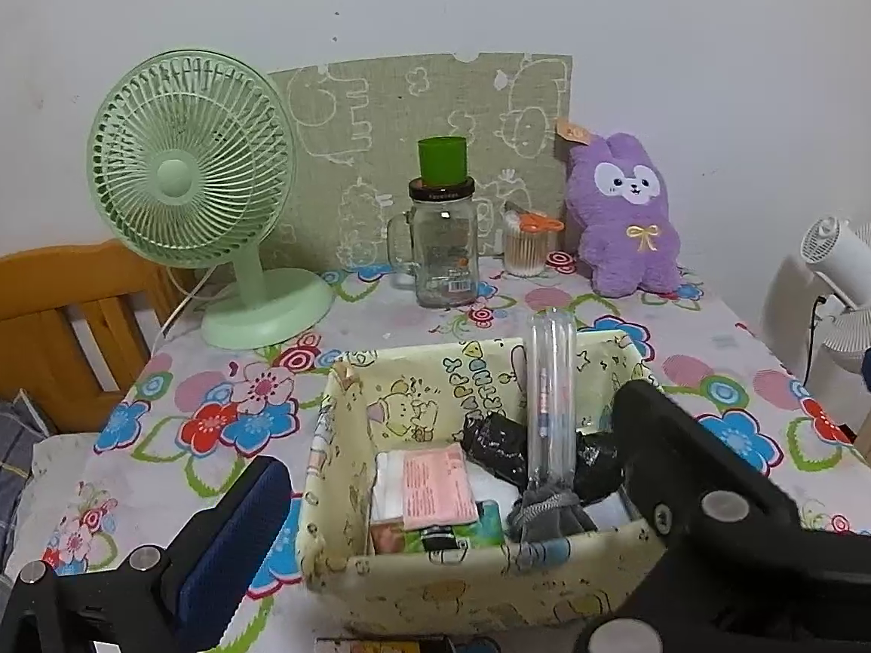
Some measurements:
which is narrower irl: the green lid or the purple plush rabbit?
the green lid
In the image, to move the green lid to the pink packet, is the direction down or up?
down
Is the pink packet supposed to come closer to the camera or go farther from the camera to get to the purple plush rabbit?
farther
